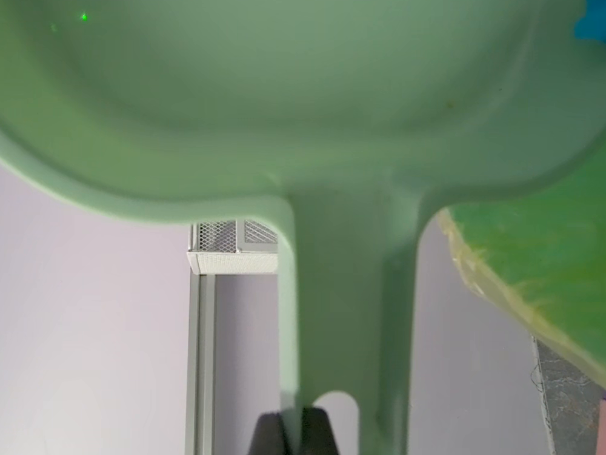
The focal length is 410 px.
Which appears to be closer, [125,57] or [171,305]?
[125,57]

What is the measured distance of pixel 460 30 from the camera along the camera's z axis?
0.317 ft

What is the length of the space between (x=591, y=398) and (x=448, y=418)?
0.163 m

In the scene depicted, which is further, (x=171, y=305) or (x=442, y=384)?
(x=442, y=384)

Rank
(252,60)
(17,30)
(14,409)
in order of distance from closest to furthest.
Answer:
1. (17,30)
2. (252,60)
3. (14,409)

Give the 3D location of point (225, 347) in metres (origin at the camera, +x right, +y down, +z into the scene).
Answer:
(-0.093, 0.131, 0.489)

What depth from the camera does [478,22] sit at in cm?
9.7

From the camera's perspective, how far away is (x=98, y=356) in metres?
0.485

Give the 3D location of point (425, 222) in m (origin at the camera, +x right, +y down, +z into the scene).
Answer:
(0.022, -0.001, 0.077)

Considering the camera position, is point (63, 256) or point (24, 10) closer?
point (24, 10)

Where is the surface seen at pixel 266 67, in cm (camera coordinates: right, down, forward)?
(-0.8, -3.3, 8.7)

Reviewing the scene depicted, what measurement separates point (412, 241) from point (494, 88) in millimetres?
49

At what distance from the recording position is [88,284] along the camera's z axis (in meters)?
0.496

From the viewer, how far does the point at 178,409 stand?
48.5cm

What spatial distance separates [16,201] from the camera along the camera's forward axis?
19.57 inches

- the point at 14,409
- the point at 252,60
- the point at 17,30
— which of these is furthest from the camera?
the point at 14,409

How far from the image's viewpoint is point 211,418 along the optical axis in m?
0.466

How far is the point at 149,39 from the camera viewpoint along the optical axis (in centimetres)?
8.0

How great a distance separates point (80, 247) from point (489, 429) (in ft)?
1.799

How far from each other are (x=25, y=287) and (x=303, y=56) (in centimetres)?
53.2

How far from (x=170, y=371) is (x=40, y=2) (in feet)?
1.571

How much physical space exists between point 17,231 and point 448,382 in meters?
0.568

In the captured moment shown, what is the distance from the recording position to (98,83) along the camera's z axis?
7.7 cm
